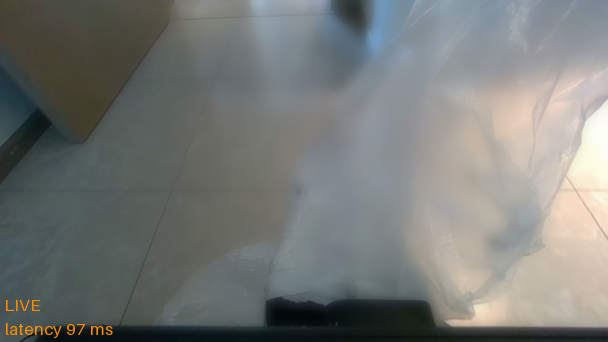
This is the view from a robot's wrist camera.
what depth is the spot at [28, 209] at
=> 94.2 cm
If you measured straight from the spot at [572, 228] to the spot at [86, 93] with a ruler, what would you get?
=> 162.6 cm
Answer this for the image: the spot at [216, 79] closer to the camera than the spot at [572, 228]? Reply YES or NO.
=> NO
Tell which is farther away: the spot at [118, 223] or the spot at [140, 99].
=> the spot at [140, 99]
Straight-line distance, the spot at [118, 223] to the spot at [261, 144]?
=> 50.3 cm
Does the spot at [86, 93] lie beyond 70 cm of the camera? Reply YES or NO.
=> YES
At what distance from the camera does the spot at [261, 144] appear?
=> 108.1 cm
